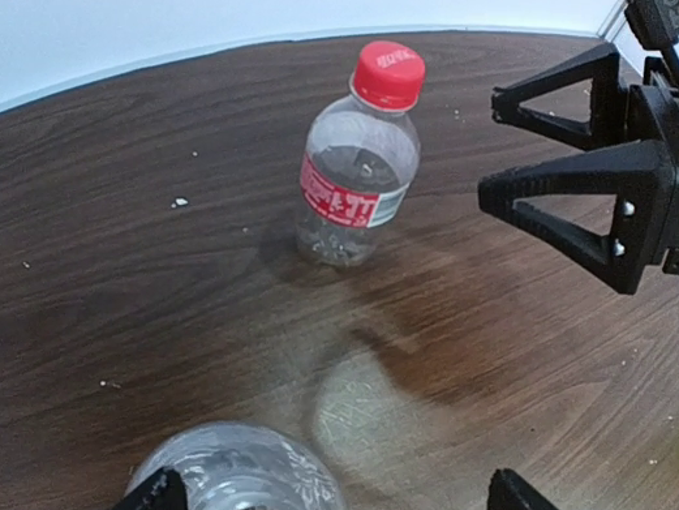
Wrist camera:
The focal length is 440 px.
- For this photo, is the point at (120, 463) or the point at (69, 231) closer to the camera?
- Closer: the point at (120, 463)
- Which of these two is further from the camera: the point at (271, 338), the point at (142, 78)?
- It would be the point at (142, 78).
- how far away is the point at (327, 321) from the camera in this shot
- 11.3 inches from the camera.
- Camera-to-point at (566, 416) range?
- 11.1 inches or so.
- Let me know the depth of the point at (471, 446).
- Approximately 10.3 inches.
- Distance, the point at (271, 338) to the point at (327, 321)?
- About 1.5 inches.
